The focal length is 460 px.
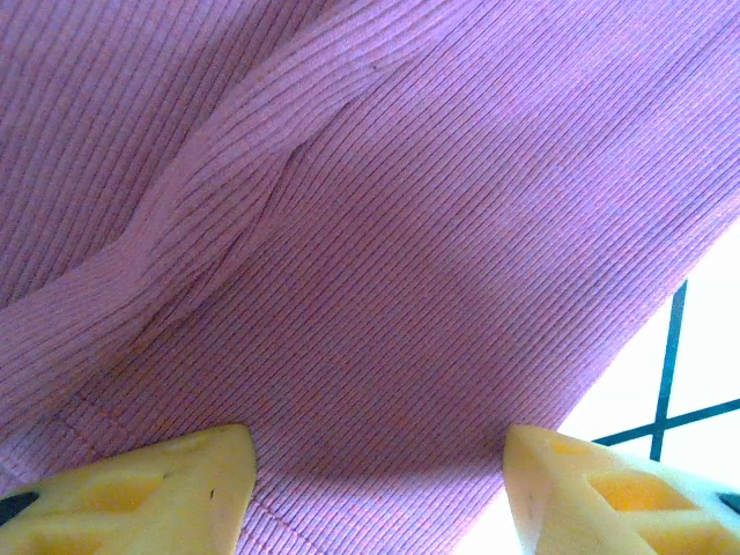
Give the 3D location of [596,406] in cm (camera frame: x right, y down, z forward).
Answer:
(5.6, 3.1, 11.2)

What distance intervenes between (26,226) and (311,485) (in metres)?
0.072

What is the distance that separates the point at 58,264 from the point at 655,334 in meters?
0.126

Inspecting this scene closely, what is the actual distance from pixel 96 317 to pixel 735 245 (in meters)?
0.134

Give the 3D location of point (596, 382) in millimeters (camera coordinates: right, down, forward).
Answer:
(50, 22, 100)

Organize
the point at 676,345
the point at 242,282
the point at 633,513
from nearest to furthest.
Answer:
1. the point at 633,513
2. the point at 242,282
3. the point at 676,345

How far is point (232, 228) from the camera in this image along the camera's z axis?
0.251 ft

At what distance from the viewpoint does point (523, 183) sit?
86mm

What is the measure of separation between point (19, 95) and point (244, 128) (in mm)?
33

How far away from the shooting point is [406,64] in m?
0.077

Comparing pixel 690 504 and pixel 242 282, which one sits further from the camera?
pixel 242 282

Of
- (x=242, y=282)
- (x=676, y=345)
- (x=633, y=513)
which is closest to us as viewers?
(x=633, y=513)

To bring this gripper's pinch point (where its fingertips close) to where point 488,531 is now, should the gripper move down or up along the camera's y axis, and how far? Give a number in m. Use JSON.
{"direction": "down", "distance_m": 0.029}

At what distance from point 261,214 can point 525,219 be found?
50 millimetres

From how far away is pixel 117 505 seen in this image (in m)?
0.071

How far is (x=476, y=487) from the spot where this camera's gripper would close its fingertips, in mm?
27

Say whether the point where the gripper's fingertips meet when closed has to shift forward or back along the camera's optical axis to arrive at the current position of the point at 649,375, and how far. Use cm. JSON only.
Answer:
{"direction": "forward", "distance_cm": 1.9}

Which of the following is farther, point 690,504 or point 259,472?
point 259,472

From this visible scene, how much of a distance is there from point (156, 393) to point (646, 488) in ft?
0.280

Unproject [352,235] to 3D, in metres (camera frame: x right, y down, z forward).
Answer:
(-0.003, -0.008, 0.083)

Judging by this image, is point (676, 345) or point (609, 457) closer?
point (609, 457)

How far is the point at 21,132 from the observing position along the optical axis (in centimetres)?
6.9

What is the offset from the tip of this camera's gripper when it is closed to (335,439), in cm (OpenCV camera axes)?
(-0.8, -0.1, 0.1)

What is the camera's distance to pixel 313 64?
0.233 ft

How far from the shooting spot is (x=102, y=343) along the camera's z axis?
0.078 m

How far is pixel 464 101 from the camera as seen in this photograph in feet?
0.260

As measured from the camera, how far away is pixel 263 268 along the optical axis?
0.083 m
